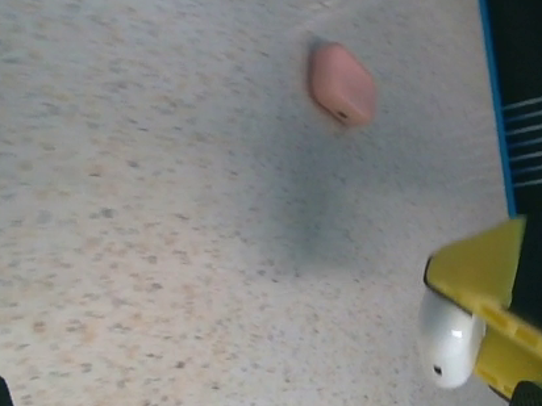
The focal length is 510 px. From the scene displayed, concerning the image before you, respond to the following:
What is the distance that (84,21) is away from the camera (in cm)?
21.3

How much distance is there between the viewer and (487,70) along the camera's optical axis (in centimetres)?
67.8

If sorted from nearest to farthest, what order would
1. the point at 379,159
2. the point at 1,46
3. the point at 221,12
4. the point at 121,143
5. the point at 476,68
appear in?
the point at 1,46 → the point at 121,143 → the point at 221,12 → the point at 379,159 → the point at 476,68

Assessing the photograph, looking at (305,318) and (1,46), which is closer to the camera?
(1,46)

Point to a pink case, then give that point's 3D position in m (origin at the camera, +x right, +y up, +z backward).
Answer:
(342, 83), at (0.046, 0.077, -0.335)

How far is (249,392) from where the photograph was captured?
0.826ft

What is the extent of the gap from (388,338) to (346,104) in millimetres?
168

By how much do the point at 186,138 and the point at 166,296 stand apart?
77mm

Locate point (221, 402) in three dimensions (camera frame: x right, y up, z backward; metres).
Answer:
(-0.023, -0.094, -0.237)

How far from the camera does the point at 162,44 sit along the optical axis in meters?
0.246

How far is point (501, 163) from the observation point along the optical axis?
2.169 ft

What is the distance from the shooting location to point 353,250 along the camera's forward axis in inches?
13.82

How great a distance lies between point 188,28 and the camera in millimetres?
261

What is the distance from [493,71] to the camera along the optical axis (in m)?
0.731

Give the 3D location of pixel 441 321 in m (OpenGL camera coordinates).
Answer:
(0.065, -0.045, -0.195)

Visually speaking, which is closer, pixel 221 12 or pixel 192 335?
pixel 192 335

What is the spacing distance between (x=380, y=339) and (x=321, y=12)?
0.772 feet

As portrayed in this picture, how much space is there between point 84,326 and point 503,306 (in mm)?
150
